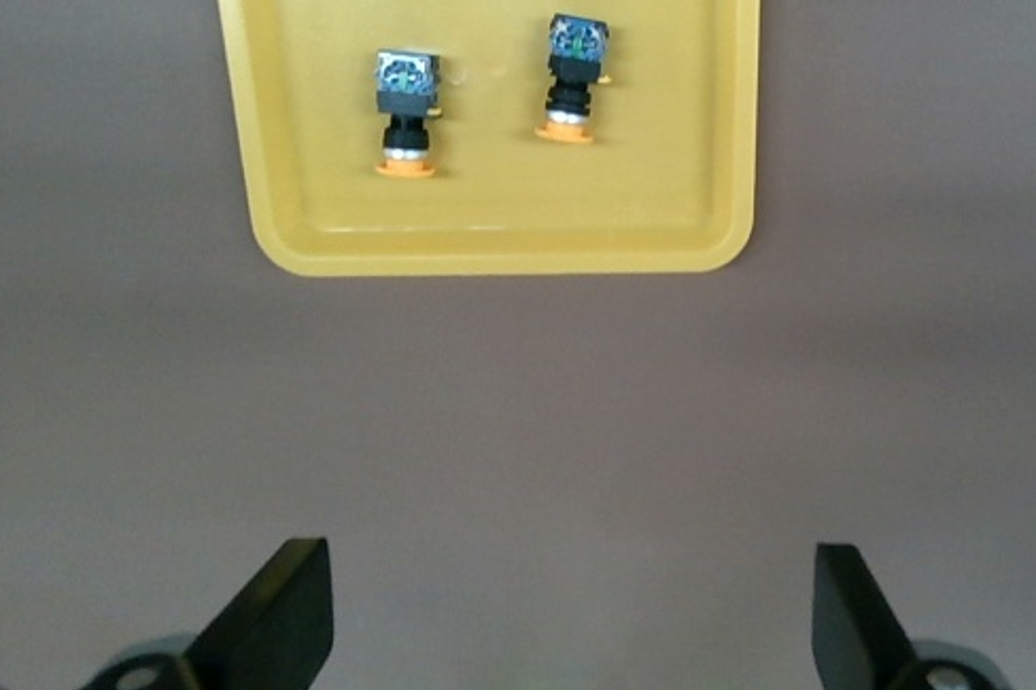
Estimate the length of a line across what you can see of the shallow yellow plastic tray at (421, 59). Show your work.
True size ≈ 33.2 cm
Edge pixels: (229, 61), (756, 56)
Apparent size = sqrt((756 - 229)^2 + (61 - 56)^2) = 527 px
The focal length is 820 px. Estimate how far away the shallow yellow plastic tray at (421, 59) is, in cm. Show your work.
Distance = focal length * true size / apparent size = 820 * 33.2 / 527 = 51.7 cm
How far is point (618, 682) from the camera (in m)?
0.69
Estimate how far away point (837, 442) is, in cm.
62.1
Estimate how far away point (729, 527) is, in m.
0.64
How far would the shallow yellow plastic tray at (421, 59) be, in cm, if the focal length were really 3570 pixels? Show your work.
Distance = focal length * true size / apparent size = 3570 * 33.2 / 527 = 224.9 cm
